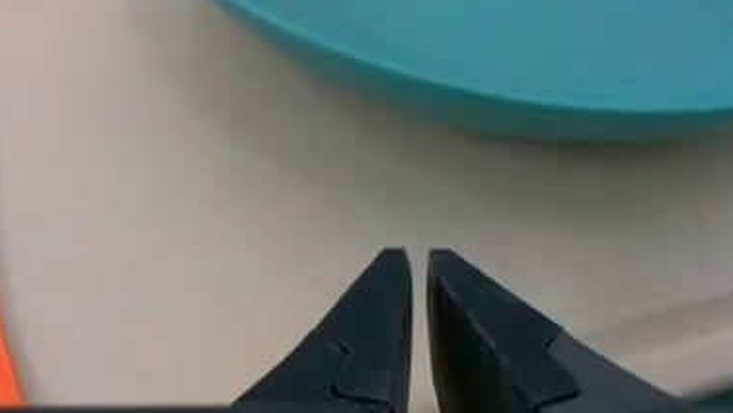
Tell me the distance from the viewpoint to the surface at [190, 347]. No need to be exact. 139 millimetres
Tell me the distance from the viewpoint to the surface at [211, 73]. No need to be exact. 184 millimetres
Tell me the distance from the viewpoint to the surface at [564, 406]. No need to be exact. 59 millimetres
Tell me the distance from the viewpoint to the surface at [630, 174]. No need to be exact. 164 millimetres
